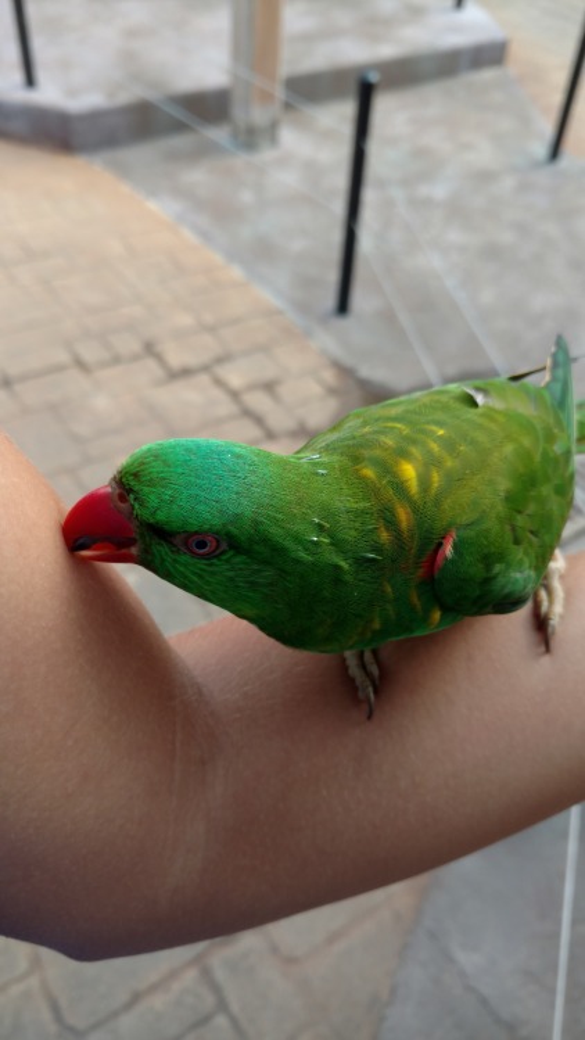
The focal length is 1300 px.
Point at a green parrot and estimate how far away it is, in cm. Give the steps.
Pixel: (359, 516)
Endpoints: (72, 549), (571, 491)
Size in pixels = sqrt((571 - 72)**2 + (549 - 491)**2) = 502 px
True size ~ 15.5 cm
Depth = focal length * true size / size in pixels = 1300 * 15.5 / 502 = 40.1 cm
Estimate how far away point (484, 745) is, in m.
0.393
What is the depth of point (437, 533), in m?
0.412
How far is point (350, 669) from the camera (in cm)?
40.8
